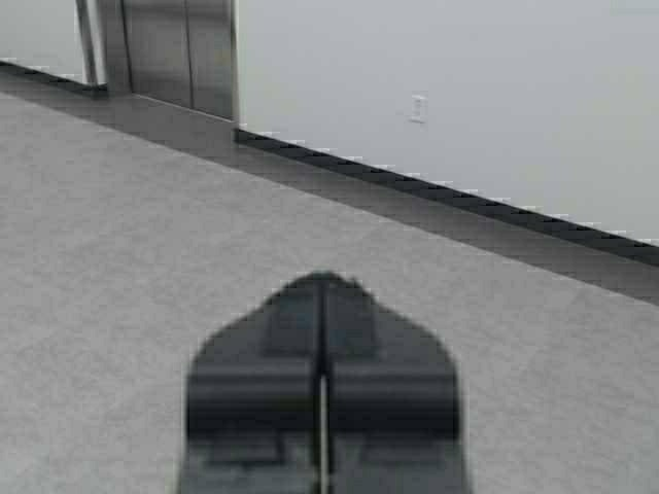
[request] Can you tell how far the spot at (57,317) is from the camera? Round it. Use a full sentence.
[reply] The scene depth at the spot at (57,317) is 7 ft.
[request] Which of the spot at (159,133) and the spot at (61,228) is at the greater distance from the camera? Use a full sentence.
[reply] Of the spot at (159,133) and the spot at (61,228), the one with the larger depth is the spot at (159,133).
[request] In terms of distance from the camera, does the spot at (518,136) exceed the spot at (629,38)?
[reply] Yes
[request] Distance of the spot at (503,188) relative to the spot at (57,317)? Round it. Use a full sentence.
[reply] As the crow flies, the spot at (57,317) to the spot at (503,188) is 6 ft.
